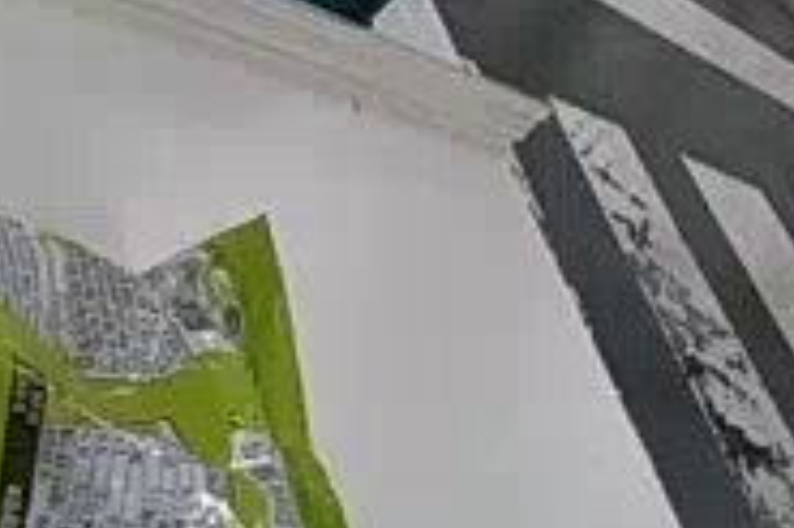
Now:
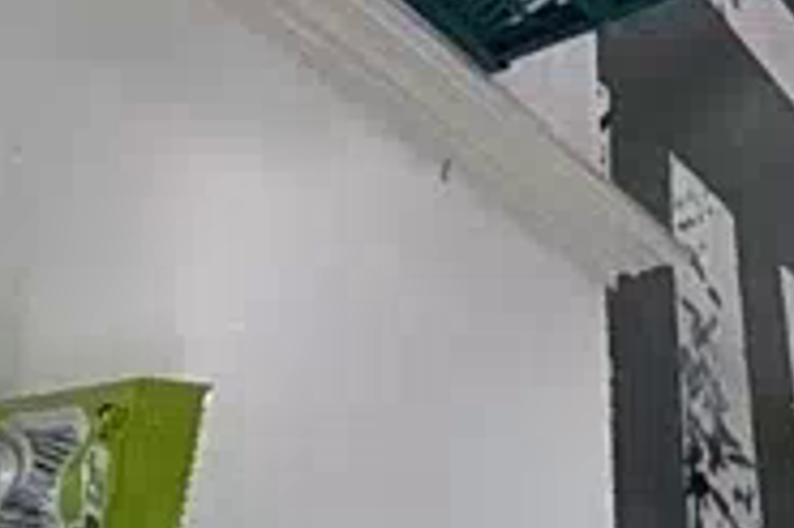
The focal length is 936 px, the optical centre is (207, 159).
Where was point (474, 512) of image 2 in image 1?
[472, 319]
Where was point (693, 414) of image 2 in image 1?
[662, 308]
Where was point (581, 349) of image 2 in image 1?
[504, 201]
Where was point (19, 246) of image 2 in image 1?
[110, 214]
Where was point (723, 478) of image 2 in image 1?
[712, 353]
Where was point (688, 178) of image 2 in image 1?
[572, 111]
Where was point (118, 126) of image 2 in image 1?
[135, 130]
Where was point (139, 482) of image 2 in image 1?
[251, 288]
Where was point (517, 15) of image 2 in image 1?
out of view
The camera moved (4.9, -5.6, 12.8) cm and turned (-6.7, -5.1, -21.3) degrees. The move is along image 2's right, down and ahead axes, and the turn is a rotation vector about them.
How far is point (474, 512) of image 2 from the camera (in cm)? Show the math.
Match in image 1: (472, 319)
Lens distortion: small
Without the rotation = (472, 319) rotated by (6.7, 5.1, 21.3) degrees = (499, 314)
Shift in y = 314 - 512 = -198 px
Pixels from centre = 314 - 159 = 155 px
Depth = (focal length · move down - pixels from centre · move ahead) / shift = (936 · (-5.6) - 155 · 12.8) / (-198) = (-5241.6 - 1984) / (-198) = -7225.6 / (-198) = 36.5 cm
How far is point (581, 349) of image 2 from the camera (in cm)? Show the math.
Match in image 1: (504, 201)
Lens distortion: small
Without the rotation = (504, 201) rotated by (6.7, 5.1, 21.3) degrees = (578, 217)
Shift in y = 217 - 349 = -132 px
Pixels from centre = 217 - 159 = 58 px
Depth = (focal length · move down - pixels from centre · move ahead) / shift = (936 · (-5.6) - 58 · 12.8) / (-132) = (-5241.6 - 742.4) / (-132) = -5984 / (-132) = 45.3 cm
